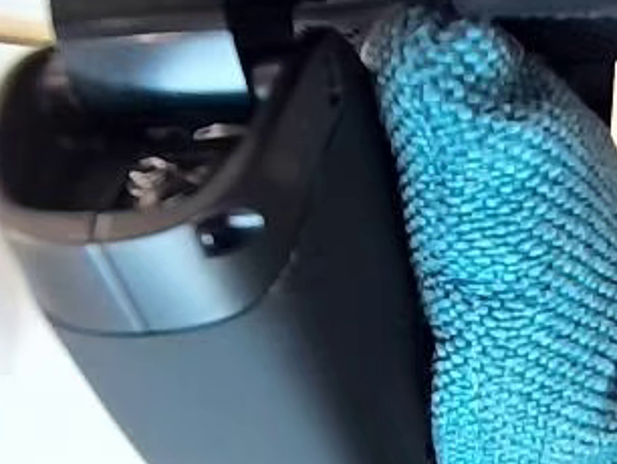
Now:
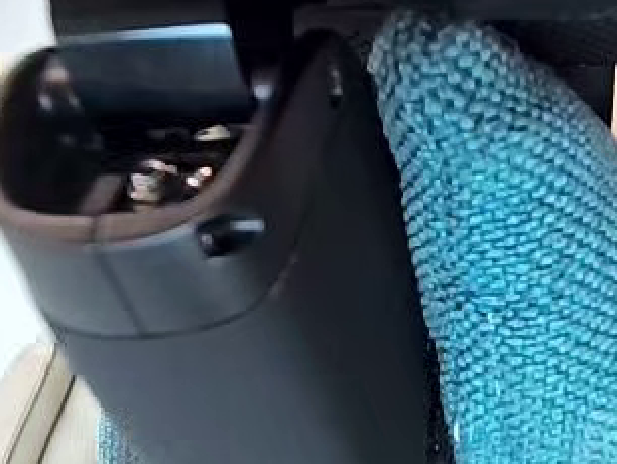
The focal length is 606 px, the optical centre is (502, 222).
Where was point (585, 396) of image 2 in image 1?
moved
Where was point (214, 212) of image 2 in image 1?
on the gripper
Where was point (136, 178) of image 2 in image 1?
on the gripper
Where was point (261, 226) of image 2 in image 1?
on the gripper
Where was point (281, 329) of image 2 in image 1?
on the gripper
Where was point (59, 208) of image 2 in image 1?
on the gripper
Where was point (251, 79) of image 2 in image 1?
on the gripper
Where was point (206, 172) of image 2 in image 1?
on the gripper
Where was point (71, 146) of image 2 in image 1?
on the gripper
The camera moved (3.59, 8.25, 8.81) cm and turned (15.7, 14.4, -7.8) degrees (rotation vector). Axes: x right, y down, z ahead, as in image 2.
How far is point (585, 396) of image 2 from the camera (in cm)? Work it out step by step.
In image 1: it moved, so can't triangulate
Depth ~ 6.6 cm
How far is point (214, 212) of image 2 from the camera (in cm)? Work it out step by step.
In image 1: it moves with the camera, so can't triangulate
Depth ~ 4.5 cm
